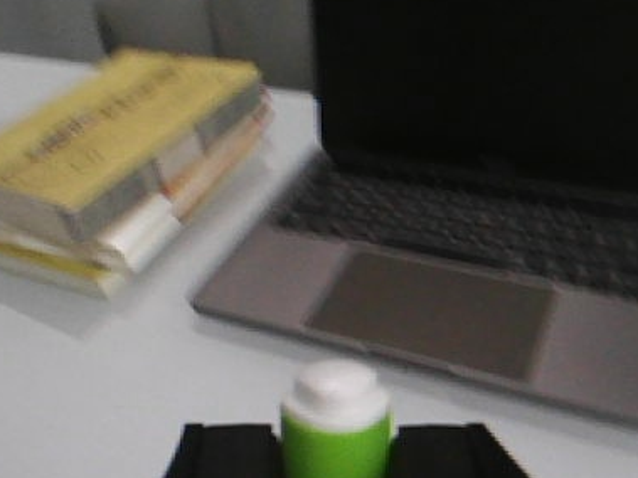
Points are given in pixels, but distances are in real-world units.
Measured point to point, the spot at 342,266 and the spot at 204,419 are 144 millimeters apart.
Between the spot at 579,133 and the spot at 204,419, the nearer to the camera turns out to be the spot at 204,419.
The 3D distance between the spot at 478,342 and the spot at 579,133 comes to 193 millimeters.
